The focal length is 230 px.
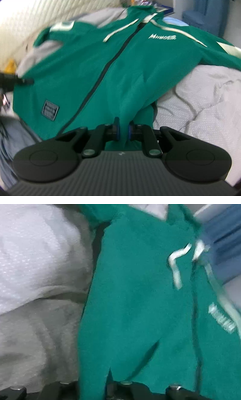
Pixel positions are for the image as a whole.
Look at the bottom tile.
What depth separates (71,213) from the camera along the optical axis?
15.98 inches

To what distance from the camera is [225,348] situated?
52.7 centimetres

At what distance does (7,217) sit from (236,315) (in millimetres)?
676

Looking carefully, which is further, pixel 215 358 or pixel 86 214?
pixel 215 358

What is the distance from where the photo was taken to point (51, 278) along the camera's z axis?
30.5 cm

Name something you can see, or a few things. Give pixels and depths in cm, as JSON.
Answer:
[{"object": "green zip-up hoodie", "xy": [142, 311], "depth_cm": 35.2}]

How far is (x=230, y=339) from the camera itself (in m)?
0.563

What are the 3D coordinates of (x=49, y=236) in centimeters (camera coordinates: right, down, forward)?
(-11.2, -10.7, 33.9)

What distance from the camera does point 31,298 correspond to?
0.262 m

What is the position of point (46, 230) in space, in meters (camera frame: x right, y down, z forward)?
(-0.118, -0.119, 0.341)

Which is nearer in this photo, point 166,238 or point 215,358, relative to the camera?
point 215,358

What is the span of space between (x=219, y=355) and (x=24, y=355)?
1.455 feet

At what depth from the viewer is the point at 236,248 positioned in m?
1.949

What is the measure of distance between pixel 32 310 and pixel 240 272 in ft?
5.580

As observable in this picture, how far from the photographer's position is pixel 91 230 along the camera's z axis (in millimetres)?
413

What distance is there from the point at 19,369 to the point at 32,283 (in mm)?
115

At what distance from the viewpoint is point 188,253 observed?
634 mm

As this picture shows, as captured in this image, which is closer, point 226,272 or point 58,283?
point 58,283
